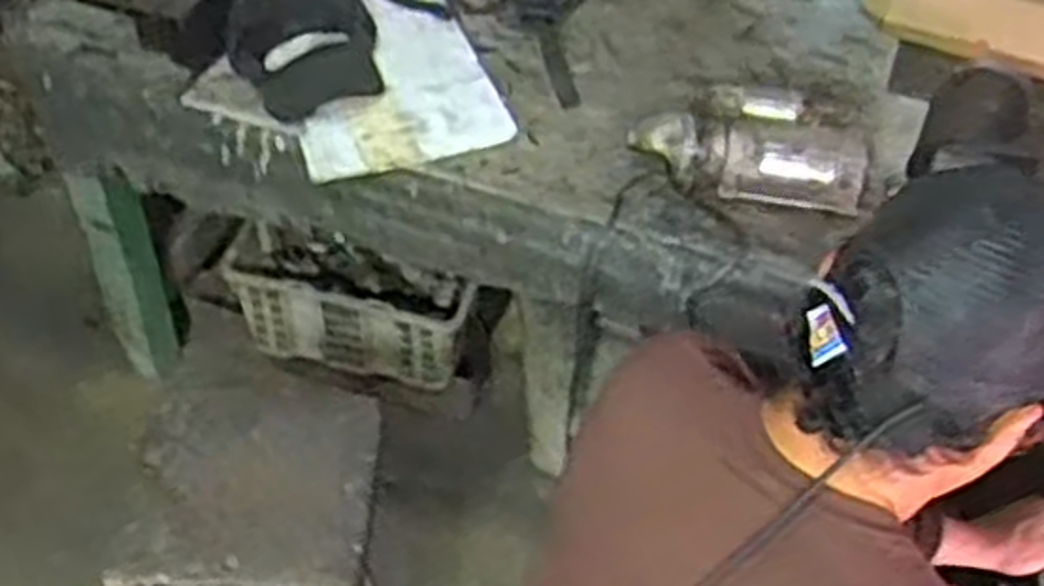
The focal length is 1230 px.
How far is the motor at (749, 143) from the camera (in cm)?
145.5
